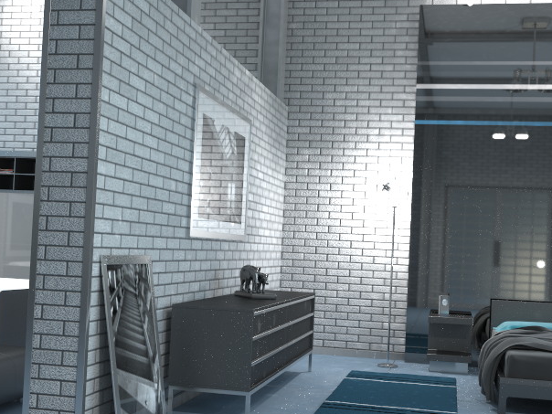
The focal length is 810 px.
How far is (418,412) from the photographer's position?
530cm

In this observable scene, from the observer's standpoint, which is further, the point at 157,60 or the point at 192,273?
the point at 192,273

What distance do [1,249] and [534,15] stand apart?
576cm

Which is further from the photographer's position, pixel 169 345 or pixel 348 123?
pixel 348 123

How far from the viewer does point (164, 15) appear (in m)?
4.79

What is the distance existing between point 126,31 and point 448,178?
14.4 feet

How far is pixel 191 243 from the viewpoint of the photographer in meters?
5.41

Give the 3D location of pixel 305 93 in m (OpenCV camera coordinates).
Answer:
(0.30, -1.16, 8.34)

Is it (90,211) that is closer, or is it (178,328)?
(90,211)

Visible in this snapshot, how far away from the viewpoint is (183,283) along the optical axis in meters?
5.27

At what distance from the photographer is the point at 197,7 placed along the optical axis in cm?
548

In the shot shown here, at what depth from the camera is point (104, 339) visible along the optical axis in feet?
13.4

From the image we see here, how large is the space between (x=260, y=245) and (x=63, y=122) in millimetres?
3617

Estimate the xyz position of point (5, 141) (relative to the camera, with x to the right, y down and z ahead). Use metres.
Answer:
(-2.99, -0.73, 9.02)

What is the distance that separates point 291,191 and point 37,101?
3035 mm

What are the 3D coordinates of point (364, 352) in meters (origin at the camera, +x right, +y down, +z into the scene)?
(0.88, 1.45, 8.04)

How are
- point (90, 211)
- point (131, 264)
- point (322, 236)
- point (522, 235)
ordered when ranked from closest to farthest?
1. point (90, 211)
2. point (131, 264)
3. point (522, 235)
4. point (322, 236)

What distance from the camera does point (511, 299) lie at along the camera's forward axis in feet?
25.1

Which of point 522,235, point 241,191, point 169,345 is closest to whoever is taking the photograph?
point 169,345

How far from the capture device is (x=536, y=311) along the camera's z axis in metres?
7.45

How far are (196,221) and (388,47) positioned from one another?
3631mm

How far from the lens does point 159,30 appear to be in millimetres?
4712

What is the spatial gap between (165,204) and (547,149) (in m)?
4.28
